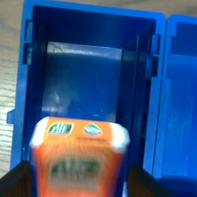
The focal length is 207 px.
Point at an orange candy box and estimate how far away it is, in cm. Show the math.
Location: (79, 155)
Edges: (35, 164), (121, 164)
Apparent size = 121 - 35 = 86 px
True size ≈ 3.2 cm
Distance from the camera = focal length × true size / apparent size = 207 × 3.2 / 86 = 7.7 cm
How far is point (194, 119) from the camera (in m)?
0.228
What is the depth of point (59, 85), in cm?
22.0
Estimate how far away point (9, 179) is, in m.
0.078
